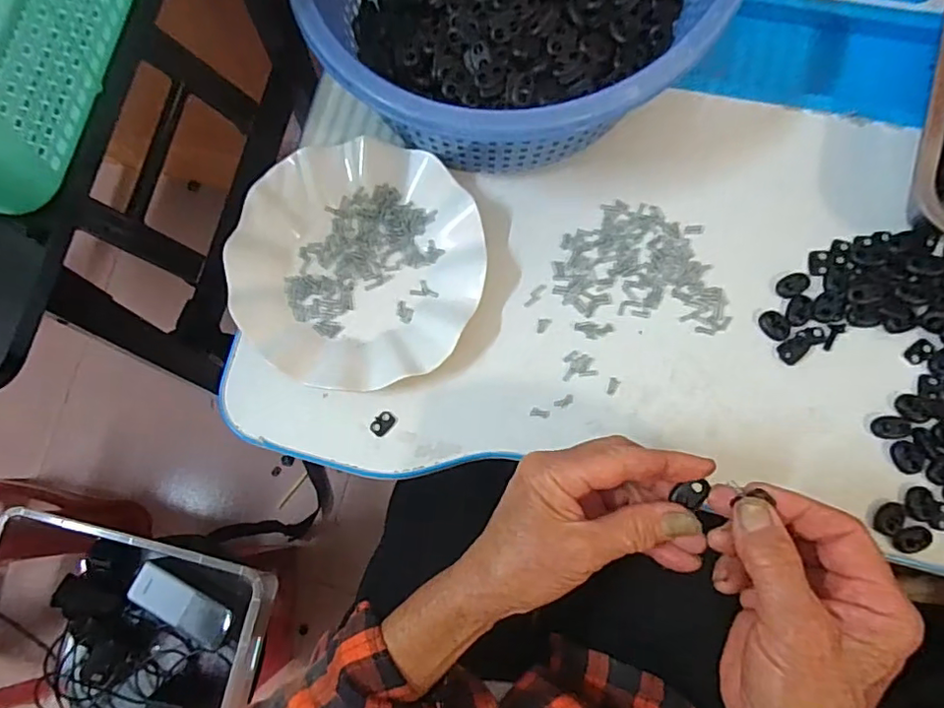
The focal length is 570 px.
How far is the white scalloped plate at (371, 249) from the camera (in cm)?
40.9
